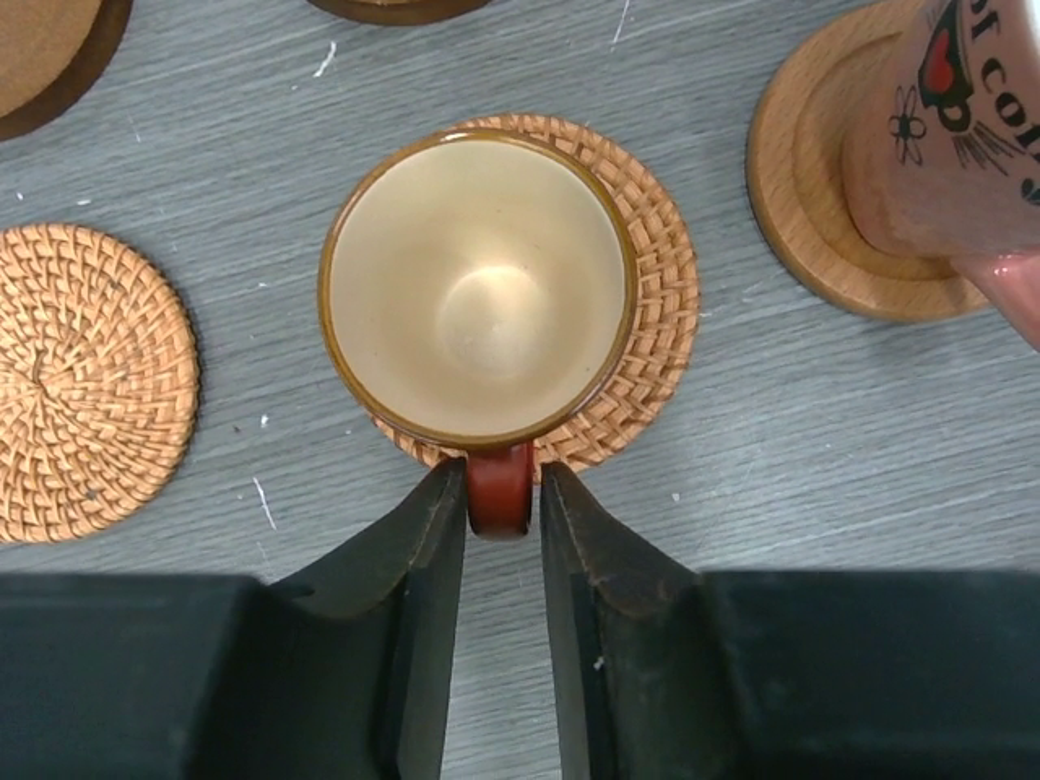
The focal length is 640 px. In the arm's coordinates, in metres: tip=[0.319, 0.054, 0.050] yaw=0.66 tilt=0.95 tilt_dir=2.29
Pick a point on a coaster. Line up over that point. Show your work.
Coaster: pixel (99, 369)
Spot straight below the gripper: (502, 473)
Error right in the image ~ -0.125 m
Error up in the image ~ 0.028 m
Image right, in the arm's axes = (cos(yaw), sin(yaw)) = (cos(0.66), sin(0.66)) = (0.790, 0.613)
Image up, in the arm's axes = (-sin(yaw), cos(yaw)) = (-0.613, 0.790)
Move = error right * image right + error up * image up = -0.125 * (0.790, 0.613) + 0.028 * (-0.613, 0.790) = (-0.116, -0.055) m
Goal = tip + move = (0.319, 0.054) + (-0.116, -0.055) = (0.203, -0.001) m
Length of the move = sqrt((-0.116)**2 + (-0.055)**2) = 0.128 m
Lined up already (within 0.02 m)? 0.128 >= 0.02, so no
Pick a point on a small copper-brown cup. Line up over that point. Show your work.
Small copper-brown cup: pixel (478, 268)
Spot straight below the gripper: (502, 473)
Error right in the image ~ -0.004 m
Error up in the image ~ 0.045 m
Image right, in the arm's axes = (cos(yaw), sin(yaw)) = (cos(0.66), sin(0.66)) = (0.790, 0.613)
Image up, in the arm's axes = (-sin(yaw), cos(yaw)) = (-0.613, 0.790)
Move = error right * image right + error up * image up = -0.004 * (0.790, 0.613) + 0.045 * (-0.613, 0.790) = (-0.031, 0.033) m
Goal = tip + move = (0.319, 0.054) + (-0.031, 0.033) = (0.288, 0.087) m
Length of the move = sqrt((-0.031)**2 + 0.033**2) = 0.045 m
Lined up already (within 0.02 m)? 0.045 >= 0.02, so no
